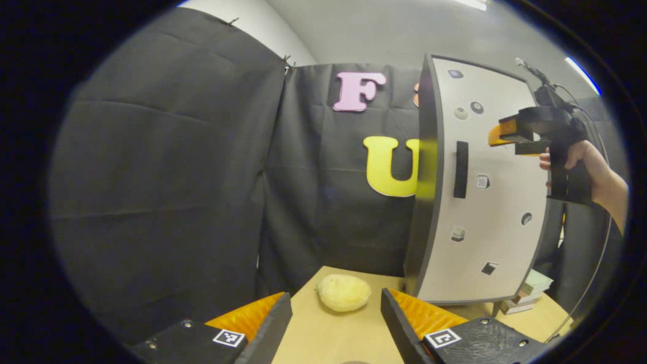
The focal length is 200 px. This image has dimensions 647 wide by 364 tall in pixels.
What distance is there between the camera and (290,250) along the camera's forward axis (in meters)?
1.04

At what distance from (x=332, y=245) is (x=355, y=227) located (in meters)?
0.17

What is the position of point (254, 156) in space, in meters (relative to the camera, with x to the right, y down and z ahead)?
(-0.387, -0.164, 1.036)

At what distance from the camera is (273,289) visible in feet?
3.51

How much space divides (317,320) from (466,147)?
2.615 ft

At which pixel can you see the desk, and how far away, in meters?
[325, 341], 0.402 meters

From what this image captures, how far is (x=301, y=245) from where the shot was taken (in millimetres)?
1028

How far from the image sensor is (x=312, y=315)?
1.797 feet

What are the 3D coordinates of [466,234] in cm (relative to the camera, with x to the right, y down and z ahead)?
(40.3, 16.0, 42.7)

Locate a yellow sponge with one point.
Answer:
[344, 293]

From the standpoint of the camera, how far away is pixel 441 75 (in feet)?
1.53

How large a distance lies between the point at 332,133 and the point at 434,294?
0.94 m

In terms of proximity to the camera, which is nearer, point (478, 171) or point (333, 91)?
point (478, 171)

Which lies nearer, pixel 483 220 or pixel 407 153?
pixel 483 220

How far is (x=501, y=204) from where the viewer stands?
379 mm

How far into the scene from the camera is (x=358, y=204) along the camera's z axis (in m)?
0.94

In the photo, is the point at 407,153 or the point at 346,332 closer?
the point at 346,332

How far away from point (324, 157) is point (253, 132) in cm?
44.7

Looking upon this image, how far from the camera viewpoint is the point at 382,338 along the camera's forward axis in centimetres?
40.4
